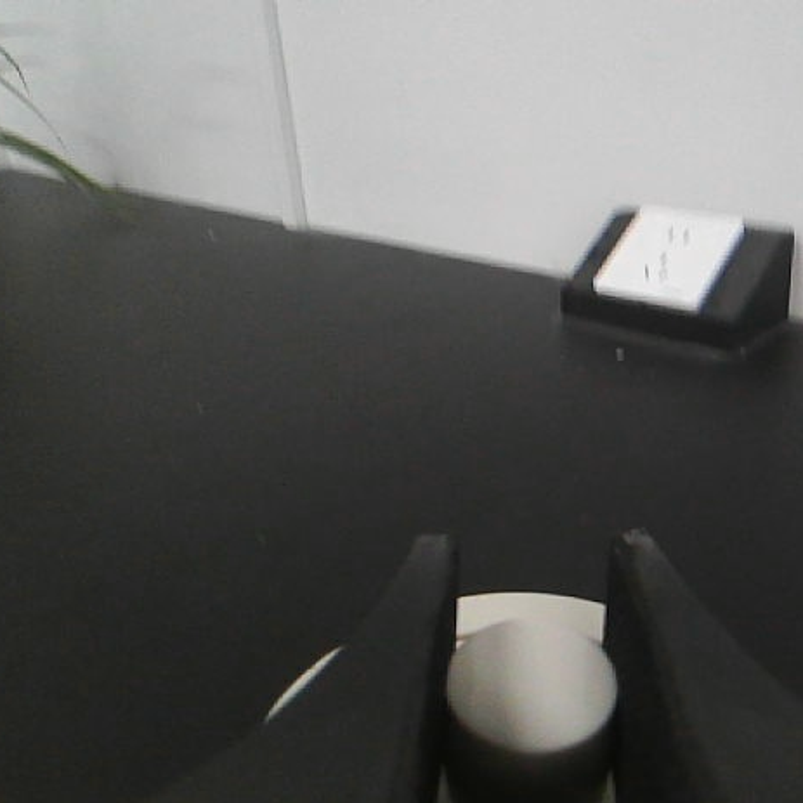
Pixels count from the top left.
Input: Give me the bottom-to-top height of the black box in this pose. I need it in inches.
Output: Its top is 2.4 inches up.
